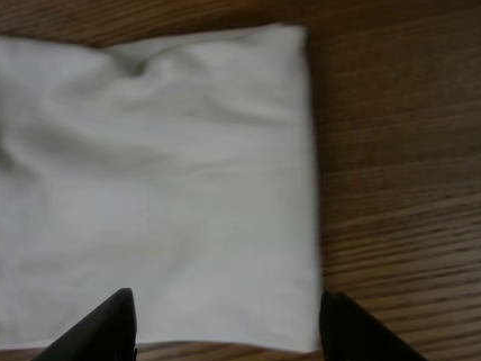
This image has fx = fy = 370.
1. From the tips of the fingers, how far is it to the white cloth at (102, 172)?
I'd put it at 13.4 centimeters.
